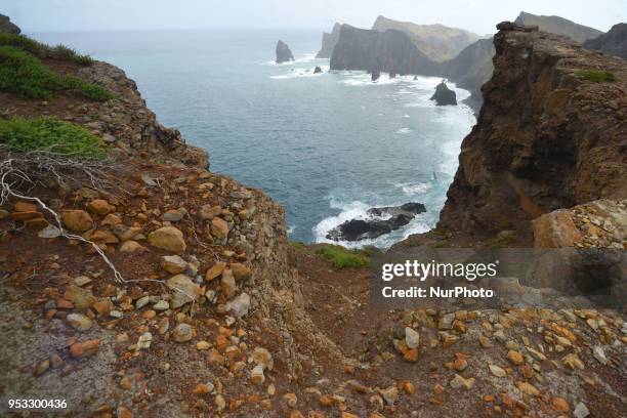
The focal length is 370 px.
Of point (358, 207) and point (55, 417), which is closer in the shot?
point (55, 417)

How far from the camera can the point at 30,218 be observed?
17.4ft

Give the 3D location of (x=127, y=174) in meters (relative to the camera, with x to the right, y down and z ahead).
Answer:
(-3.59, -0.66, 7.12)

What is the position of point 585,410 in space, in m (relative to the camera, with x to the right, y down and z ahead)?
(3.68, 2.72, 4.98)

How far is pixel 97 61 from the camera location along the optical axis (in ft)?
47.5

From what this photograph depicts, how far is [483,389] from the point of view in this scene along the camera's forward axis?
5.30m

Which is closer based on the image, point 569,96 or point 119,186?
point 119,186

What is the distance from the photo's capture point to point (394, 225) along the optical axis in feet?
119

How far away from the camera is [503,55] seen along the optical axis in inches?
824

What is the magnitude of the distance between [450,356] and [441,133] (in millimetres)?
64281

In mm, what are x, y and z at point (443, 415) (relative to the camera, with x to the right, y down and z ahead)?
(1763, 2808, 5016)

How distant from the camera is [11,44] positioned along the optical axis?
511 inches

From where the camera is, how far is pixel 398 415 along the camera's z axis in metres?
5.04

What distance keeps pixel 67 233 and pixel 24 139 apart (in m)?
2.45

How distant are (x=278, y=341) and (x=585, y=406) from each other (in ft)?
14.3

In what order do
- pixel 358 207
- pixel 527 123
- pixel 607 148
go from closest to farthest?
1. pixel 607 148
2. pixel 527 123
3. pixel 358 207

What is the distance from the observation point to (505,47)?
813 inches

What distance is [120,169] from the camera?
7.04m

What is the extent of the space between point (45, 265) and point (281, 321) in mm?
3637

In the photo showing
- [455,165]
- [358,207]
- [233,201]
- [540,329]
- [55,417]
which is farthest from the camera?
[455,165]

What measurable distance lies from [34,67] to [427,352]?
13482 mm

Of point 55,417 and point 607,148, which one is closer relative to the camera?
point 55,417

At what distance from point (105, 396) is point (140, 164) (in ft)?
17.3
